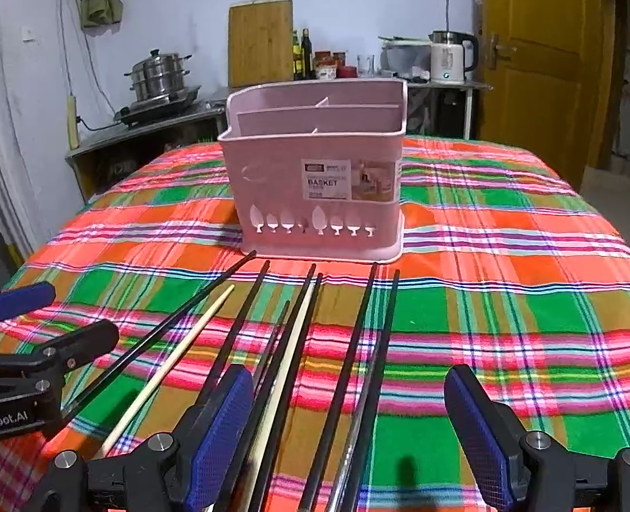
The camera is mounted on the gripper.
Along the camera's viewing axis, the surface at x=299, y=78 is one hundred fifty-six centimetres out.
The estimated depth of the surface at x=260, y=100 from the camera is thirty-two centimetres.
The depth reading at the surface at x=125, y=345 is twenty-four centimetres.
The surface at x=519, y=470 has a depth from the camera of six centimetres.
